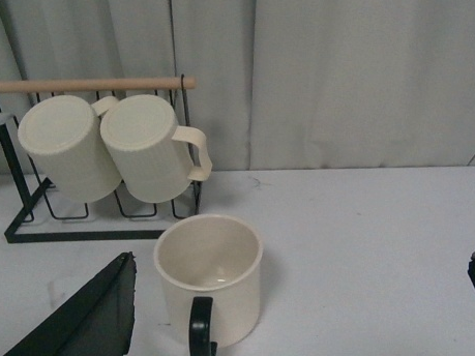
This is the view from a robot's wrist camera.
remaining gripper advance to the cup @ (207, 256): 242 mm
L/R of the cup @ (207, 256) w.r.t. gripper: left
